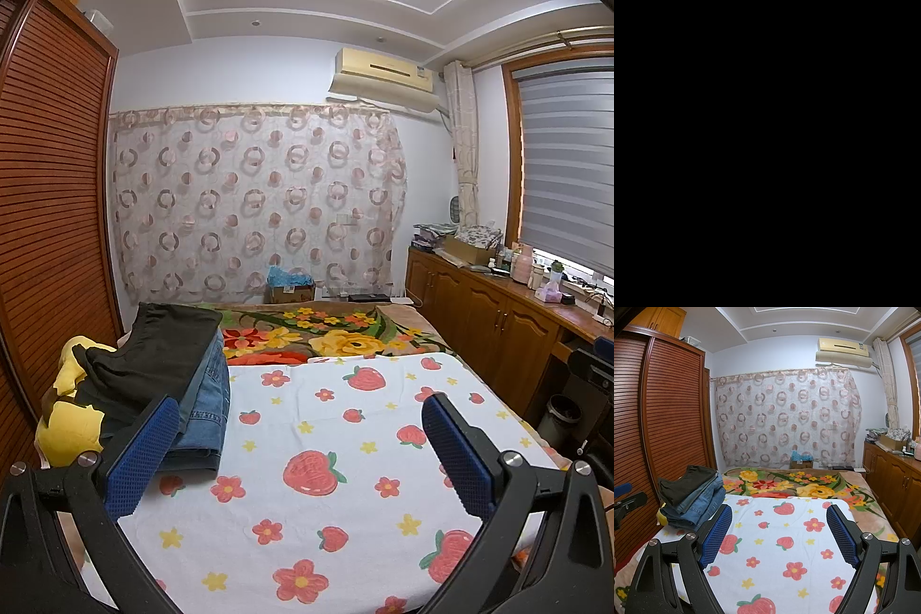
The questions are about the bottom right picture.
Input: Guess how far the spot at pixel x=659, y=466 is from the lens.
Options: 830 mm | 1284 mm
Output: 830 mm
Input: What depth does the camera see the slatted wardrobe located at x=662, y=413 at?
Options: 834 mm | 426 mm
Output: 834 mm
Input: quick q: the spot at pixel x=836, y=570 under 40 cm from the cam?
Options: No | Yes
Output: Yes
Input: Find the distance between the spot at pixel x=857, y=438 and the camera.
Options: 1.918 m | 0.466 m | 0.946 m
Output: 1.918 m
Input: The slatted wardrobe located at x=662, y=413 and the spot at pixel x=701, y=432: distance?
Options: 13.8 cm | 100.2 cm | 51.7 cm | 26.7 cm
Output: 51.7 cm
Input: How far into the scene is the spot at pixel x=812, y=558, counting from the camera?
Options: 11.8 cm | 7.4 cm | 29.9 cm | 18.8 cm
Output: 29.9 cm
